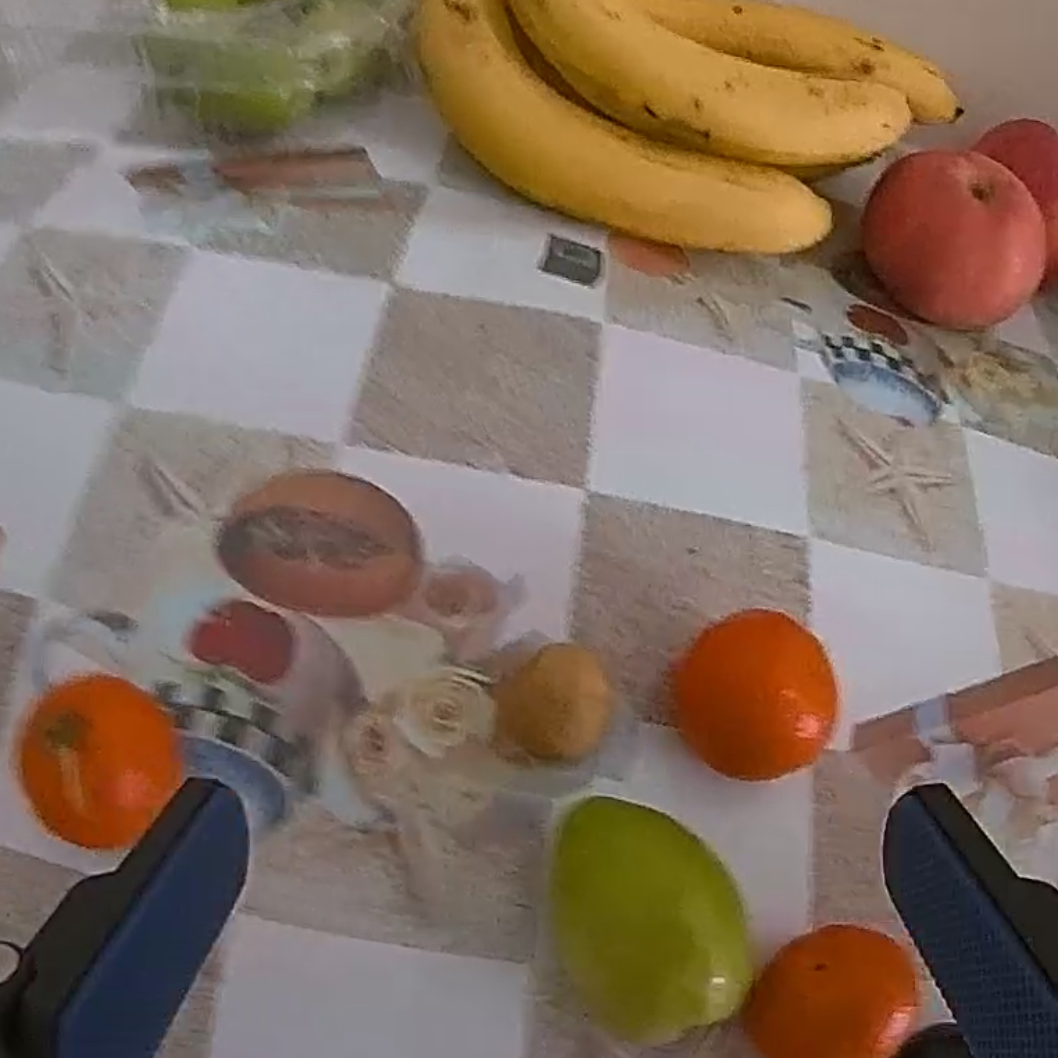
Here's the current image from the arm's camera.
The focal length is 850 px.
(1) To reach the green fruit at (650, 918) in this image, which way should the orange at (750, 686) go vertically?
Solution: down
(2) Is a finger opening of 19 mm wide enough for the orange at (750, 686)?
Solution: no
(3) Should the orange at (750, 686) be moved right or left so that it lands in the horizontal middle of the photo?
Solution: left
